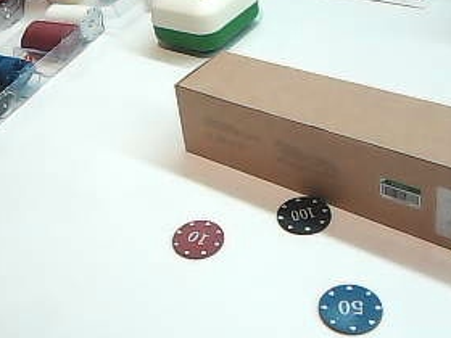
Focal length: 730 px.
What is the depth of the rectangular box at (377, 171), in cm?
51.7
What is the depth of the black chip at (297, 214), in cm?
51.4
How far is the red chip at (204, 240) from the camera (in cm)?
54.4
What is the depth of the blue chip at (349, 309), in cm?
44.5
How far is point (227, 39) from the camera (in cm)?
76.2
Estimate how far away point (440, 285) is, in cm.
46.3
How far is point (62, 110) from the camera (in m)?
0.729
